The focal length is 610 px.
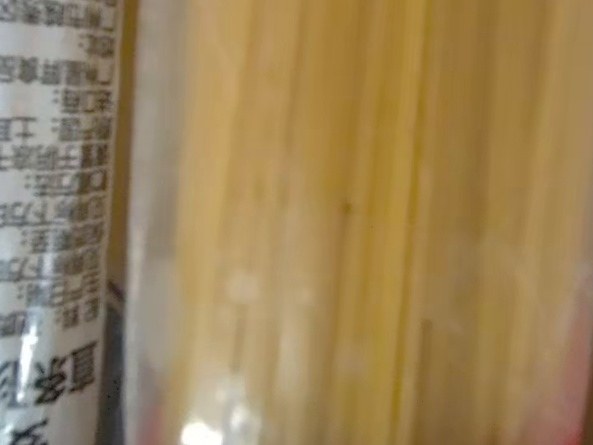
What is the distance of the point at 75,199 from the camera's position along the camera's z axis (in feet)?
0.310

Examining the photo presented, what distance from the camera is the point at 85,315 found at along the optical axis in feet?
0.331

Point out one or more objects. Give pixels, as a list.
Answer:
- red-ended pack (386,48)

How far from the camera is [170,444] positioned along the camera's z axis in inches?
2.52

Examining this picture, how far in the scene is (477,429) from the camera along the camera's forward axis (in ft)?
0.214

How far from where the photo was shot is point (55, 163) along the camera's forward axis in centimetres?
9.1

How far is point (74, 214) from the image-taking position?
95mm

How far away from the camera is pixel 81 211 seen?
0.314 feet
